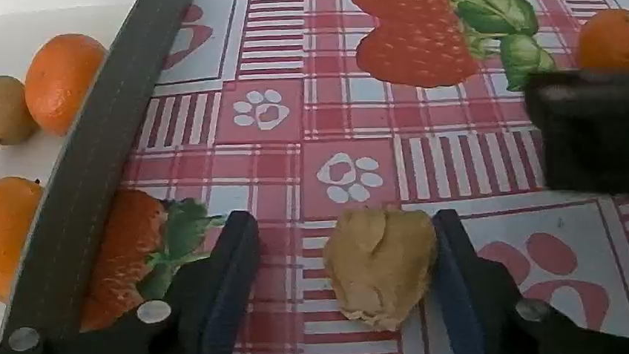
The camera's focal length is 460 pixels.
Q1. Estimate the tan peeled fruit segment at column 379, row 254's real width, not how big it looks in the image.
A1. about 2.6 cm

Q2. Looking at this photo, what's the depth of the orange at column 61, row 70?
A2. about 12.9 cm

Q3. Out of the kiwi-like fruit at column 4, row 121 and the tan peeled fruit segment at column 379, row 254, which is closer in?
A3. the tan peeled fruit segment

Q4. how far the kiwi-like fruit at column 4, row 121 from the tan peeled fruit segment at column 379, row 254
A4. about 13.5 cm

